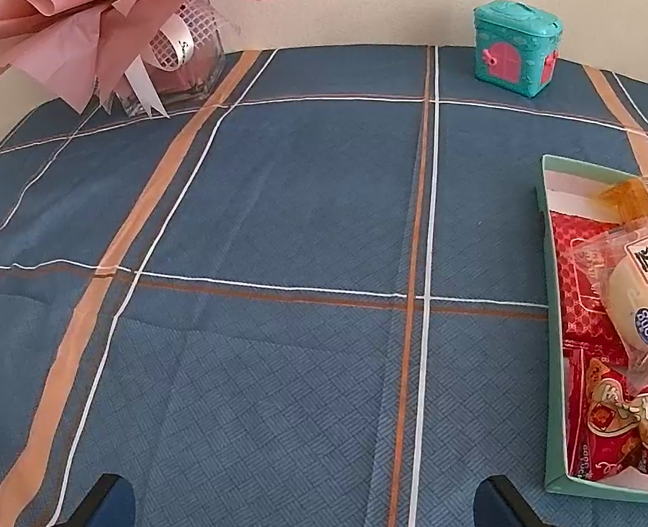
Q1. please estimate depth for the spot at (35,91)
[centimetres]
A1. 60.1 cm.

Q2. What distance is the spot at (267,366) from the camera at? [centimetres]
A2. 24.3 cm.

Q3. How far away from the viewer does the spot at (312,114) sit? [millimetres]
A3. 410 mm.

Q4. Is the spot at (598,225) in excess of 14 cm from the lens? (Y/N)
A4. Y.

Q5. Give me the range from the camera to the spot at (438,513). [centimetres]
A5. 17.9 cm.

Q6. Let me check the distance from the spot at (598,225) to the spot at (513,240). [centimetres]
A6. 7.0 cm.

